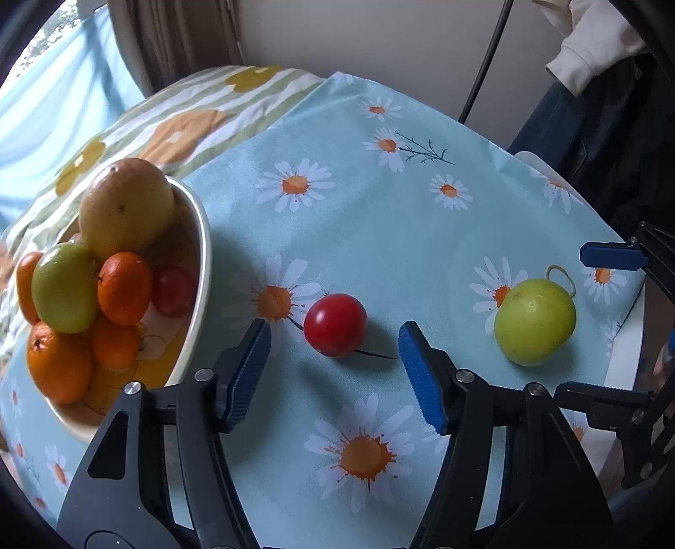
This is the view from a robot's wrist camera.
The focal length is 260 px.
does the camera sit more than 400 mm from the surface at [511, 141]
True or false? true
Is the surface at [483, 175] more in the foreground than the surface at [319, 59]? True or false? true
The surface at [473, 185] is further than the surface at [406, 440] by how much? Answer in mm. 94 mm
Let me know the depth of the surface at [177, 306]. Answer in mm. 121 mm
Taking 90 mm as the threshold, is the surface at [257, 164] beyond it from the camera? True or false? true
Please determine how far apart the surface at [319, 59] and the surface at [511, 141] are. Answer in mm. 722 mm
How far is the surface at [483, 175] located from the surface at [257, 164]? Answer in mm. 209 mm
